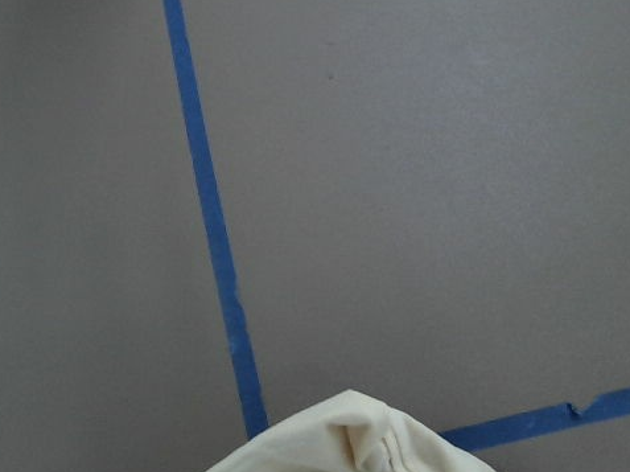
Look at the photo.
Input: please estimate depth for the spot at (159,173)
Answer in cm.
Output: about 31.0 cm
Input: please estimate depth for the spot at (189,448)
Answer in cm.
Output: about 25.7 cm
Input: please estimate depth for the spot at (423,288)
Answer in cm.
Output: about 27.0 cm
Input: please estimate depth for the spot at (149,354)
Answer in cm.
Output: about 27.5 cm
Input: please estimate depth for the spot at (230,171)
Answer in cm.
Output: about 30.5 cm
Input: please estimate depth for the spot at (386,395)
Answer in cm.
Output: about 25.5 cm
